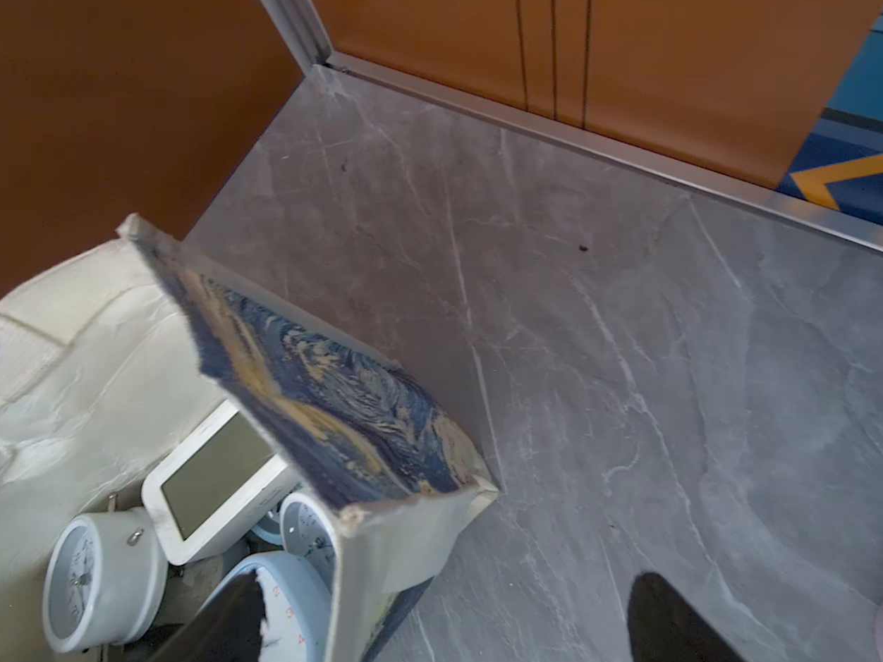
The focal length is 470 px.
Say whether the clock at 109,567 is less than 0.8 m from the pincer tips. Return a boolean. true
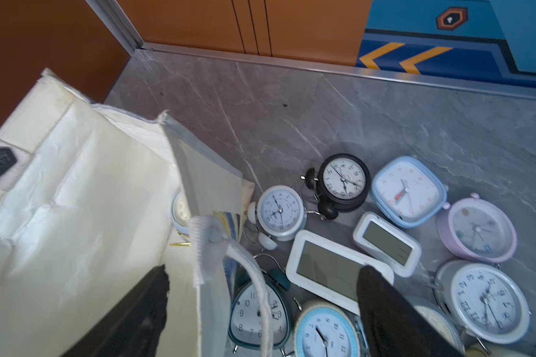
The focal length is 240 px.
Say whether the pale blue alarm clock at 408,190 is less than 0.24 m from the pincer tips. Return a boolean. false
